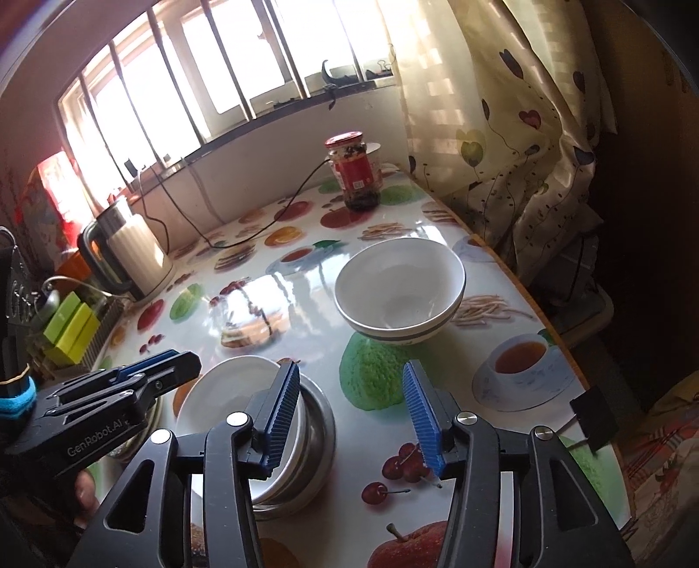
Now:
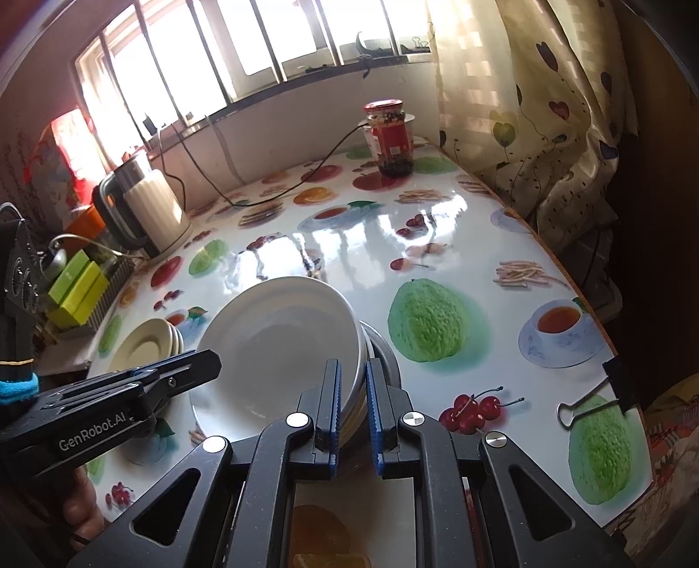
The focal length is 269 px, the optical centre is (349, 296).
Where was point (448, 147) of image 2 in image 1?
[418, 173]
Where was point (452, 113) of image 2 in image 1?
[419, 136]
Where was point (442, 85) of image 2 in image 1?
[407, 108]
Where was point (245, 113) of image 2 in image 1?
[219, 153]
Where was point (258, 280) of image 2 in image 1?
[228, 327]
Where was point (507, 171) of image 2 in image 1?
[479, 190]
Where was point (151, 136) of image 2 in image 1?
[133, 178]
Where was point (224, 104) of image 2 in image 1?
[198, 145]
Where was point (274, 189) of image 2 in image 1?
[249, 229]
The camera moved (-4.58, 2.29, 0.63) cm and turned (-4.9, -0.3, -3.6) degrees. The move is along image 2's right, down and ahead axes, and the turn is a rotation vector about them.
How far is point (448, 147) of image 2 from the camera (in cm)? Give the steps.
Match in image 1: (418, 173)
Lens distortion: too large to triangulate
Estimated depth ≈ 49.6 cm
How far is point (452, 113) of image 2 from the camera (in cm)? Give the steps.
Match in image 1: (419, 136)
Lens distortion: too large to triangulate
Estimated depth ≈ 43.8 cm
